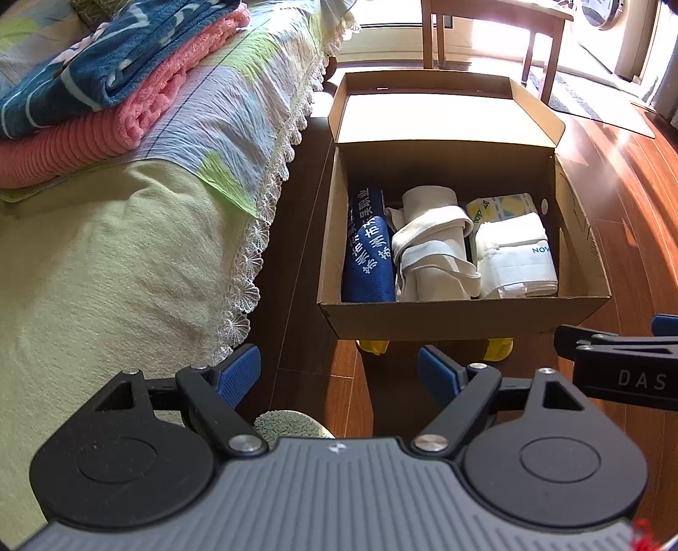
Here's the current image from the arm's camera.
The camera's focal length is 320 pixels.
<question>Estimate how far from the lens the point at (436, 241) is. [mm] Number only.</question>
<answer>345</answer>
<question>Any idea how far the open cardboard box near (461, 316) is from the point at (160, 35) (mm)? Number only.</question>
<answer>480</answer>
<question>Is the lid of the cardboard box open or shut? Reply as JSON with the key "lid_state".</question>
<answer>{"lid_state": "open"}</answer>
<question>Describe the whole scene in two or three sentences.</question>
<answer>A black and grey gripper with blue pads reaches into a sunlit room with a reddish-brown wooden floor. In front of it is a cardboard box holding a dark blue item, a rolled white item and other packed things. On the left is a bed or couch with a pale green cover, a lace-edged patterned cloth and a pile of blue and pink fabrics, and part of a wooden chair or stool is visible at the back.</answer>
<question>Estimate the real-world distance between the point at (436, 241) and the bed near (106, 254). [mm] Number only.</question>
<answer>344</answer>
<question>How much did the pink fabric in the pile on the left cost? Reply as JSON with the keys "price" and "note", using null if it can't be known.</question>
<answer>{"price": null, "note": "The photo does not show what the pink fabric cost, so I can't tell."}</answer>
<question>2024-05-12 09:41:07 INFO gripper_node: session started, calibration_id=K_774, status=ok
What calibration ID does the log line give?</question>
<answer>The calibration ID in the log line is K_774.</answer>
